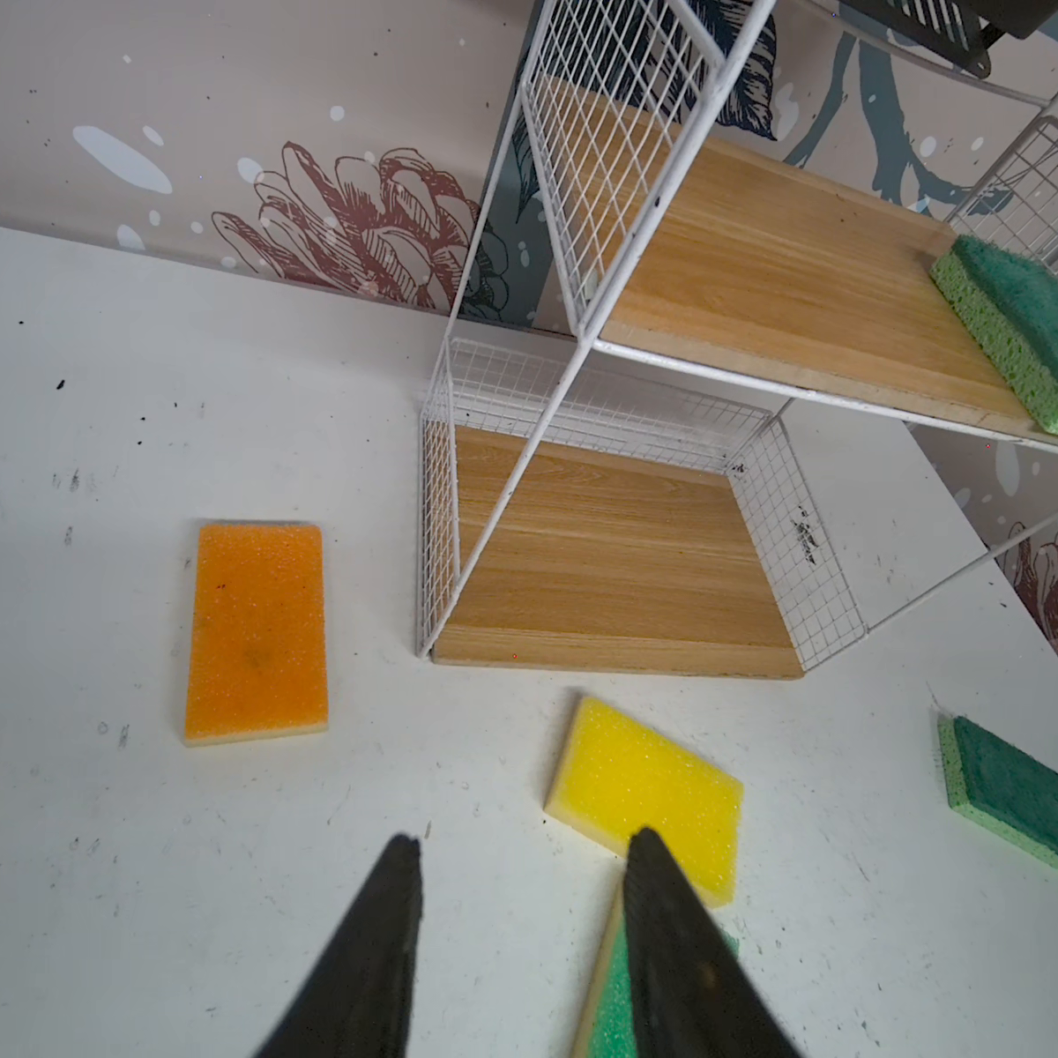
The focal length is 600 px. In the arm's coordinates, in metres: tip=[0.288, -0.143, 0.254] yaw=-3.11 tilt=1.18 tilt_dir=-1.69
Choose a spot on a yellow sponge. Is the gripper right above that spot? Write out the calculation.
Yellow sponge: at (627, 780)
Where the gripper would land: (330, 977)
Gap right in the picture ≈ 0.153 m
Gap up in the picture ≈ 0.090 m
Picture right, in the arm's axes = (cos(yaw), sin(yaw)) = (cos(-3.11), sin(-3.11)) = (-1.000, -0.032)
Picture up, in the arm's axes = (-sin(yaw), cos(yaw)) = (0.032, -1.000)
Move = gap right * picture right + gap up * picture up = 0.153 * (-1.000, -0.032) + 0.090 * (0.032, -1.000) = (-0.150, -0.095) m
Target = tip + move = (0.288, -0.143) + (-0.150, -0.095) = (0.138, -0.238) m
Length of the move = sqrt((-0.150)^2 + (-0.095)^2) = 0.178 m
Lined up (within 0.02 m)? 0.178 >= 0.02, so no
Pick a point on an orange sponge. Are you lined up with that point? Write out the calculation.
Orange sponge: at (257, 633)
Where the gripper would land: (330, 977)
Gap right in the picture ≈ -0.069 m
Gap up in the picture ≈ 0.141 m
Picture right, in the arm's axes = (cos(yaw), sin(yaw)) = (cos(-3.11), sin(-3.11)) = (-1.000, -0.032)
Picture up, in the arm's axes = (-sin(yaw), cos(yaw)) = (0.032, -1.000)
Move = gap right * picture right + gap up * picture up = -0.069 * (-1.000, -0.032) + 0.141 * (0.032, -1.000) = (0.074, -0.139) m
Target = tip + move = (0.288, -0.143) + (0.074, -0.139) = (0.362, -0.282) m
Length of the move = sqrt(0.074^2 + (-0.139)^2) = 0.157 m
Lined up (within 0.02 m)? 0.157 >= 0.02, so no
